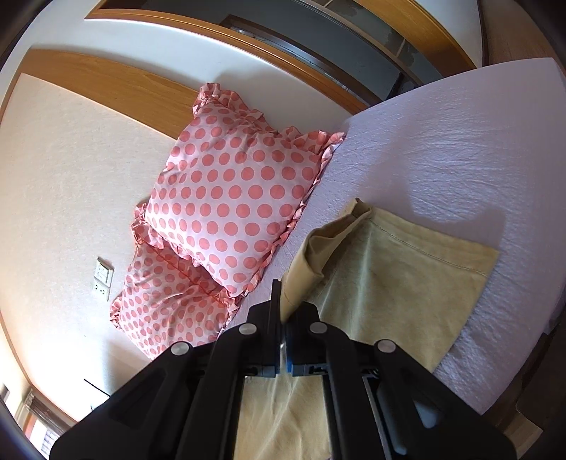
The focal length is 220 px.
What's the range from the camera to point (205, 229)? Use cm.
45.5 cm
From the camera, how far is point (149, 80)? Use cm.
48.3 cm
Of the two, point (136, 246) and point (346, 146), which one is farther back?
point (136, 246)
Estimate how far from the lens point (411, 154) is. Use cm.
19.9 cm
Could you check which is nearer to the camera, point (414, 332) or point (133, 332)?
point (414, 332)
